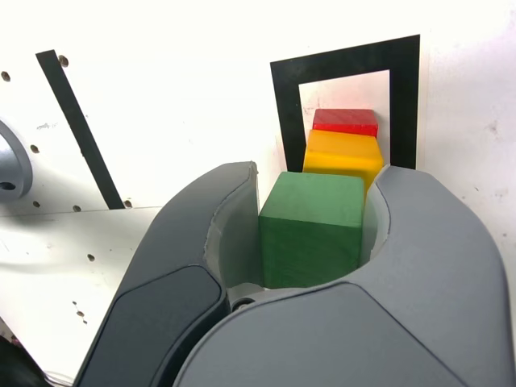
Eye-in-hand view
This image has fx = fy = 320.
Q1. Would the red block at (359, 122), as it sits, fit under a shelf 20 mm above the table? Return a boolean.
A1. False

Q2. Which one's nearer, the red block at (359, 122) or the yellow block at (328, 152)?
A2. The yellow block.

